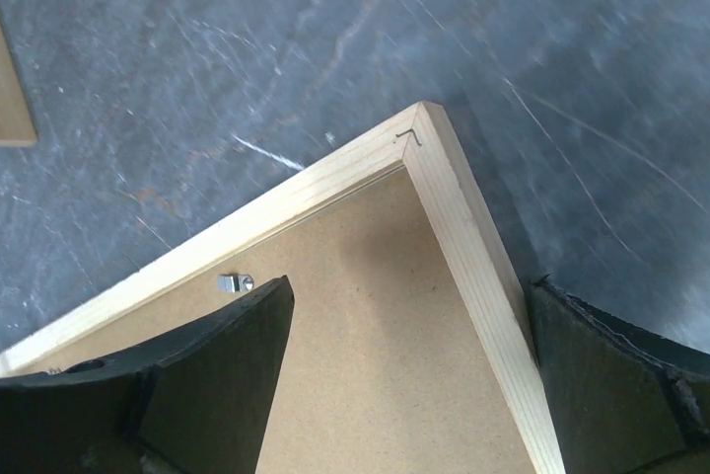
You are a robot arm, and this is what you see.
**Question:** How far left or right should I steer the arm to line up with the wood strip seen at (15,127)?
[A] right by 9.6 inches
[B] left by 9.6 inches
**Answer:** [B]

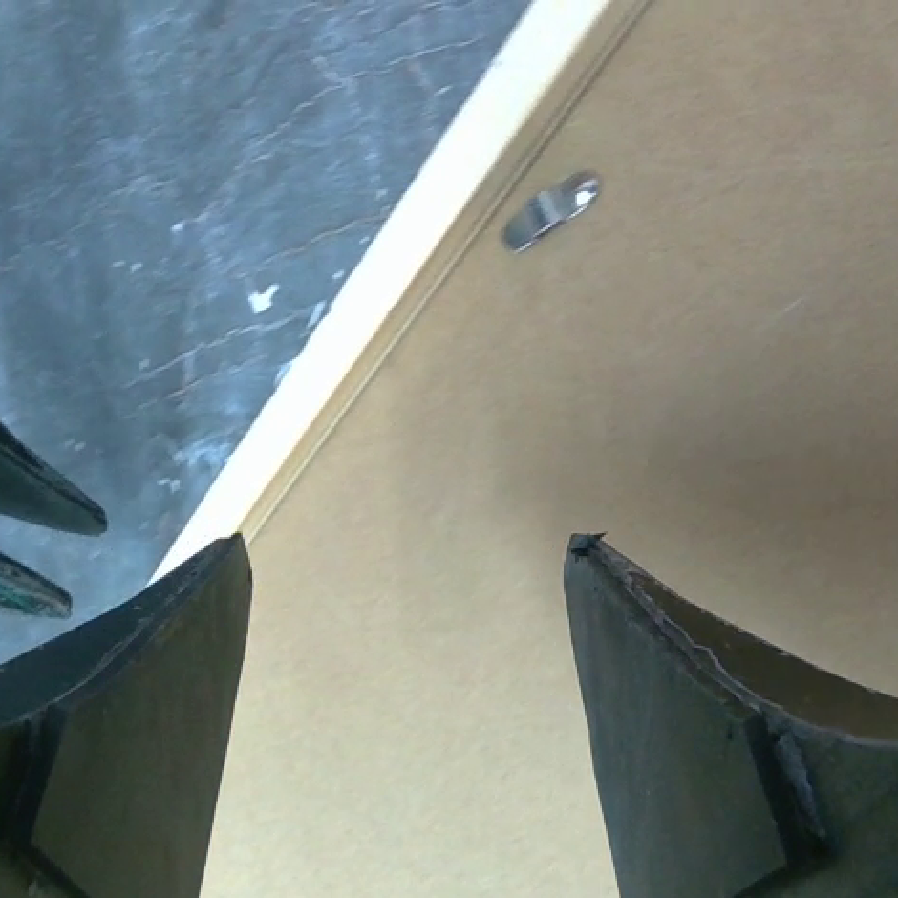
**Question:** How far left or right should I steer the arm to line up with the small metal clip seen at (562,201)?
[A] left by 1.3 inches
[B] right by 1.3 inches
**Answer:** [B]

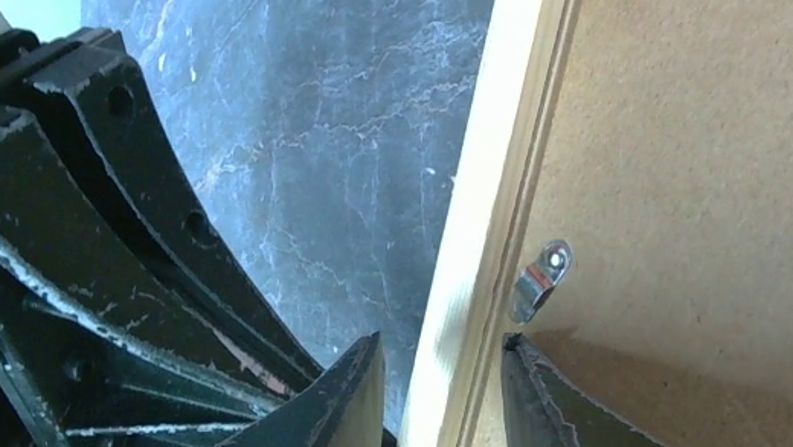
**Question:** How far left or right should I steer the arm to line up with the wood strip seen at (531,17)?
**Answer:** Right by 0.7 inches.

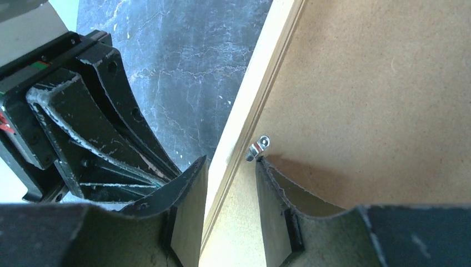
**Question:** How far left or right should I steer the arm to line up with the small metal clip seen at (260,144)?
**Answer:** Right by 0.7 inches.

